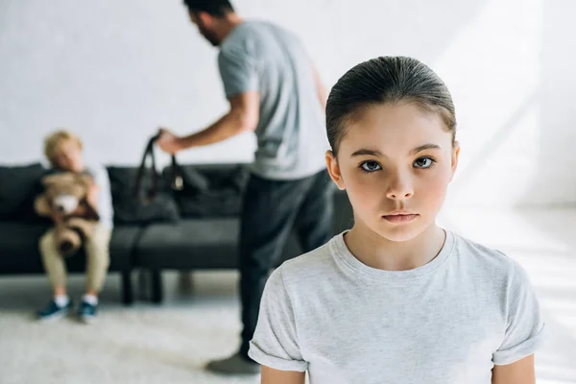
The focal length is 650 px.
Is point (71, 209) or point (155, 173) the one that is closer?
point (155, 173)

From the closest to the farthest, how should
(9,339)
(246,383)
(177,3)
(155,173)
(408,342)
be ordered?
1. (408,342)
2. (155,173)
3. (246,383)
4. (9,339)
5. (177,3)

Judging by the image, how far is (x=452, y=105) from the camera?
84 centimetres

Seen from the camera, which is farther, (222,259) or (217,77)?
(217,77)

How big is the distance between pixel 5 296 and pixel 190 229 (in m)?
1.19

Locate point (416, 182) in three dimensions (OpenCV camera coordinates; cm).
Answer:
(15, -1, 78)

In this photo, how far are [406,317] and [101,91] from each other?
464 cm

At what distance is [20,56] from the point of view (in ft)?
16.3

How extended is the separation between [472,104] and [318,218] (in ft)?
11.8

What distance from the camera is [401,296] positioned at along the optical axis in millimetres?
824

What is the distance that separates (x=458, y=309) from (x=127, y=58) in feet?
15.2

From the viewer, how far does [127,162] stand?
519cm

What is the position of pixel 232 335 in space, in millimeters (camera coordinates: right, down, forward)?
(-268, 696, 3176)

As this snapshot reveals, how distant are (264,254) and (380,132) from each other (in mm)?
1701

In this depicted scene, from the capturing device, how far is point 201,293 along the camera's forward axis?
3.83 m

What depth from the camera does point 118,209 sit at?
13.3 ft

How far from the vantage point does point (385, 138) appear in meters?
0.79

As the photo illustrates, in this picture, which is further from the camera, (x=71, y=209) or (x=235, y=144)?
(x=235, y=144)

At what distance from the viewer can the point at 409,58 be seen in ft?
2.68

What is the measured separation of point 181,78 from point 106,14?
0.74 meters

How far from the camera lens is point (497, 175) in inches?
232

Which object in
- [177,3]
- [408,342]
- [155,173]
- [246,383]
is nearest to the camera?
[408,342]

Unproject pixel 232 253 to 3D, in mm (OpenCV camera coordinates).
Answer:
(-298, 334, 3535)
